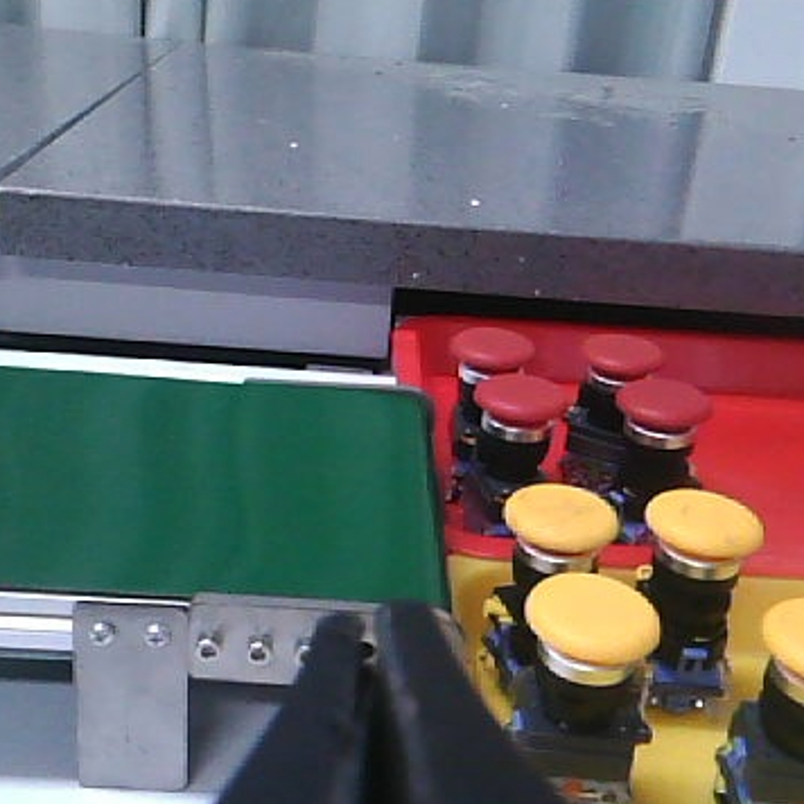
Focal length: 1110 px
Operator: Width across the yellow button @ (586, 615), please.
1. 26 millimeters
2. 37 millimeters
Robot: 2
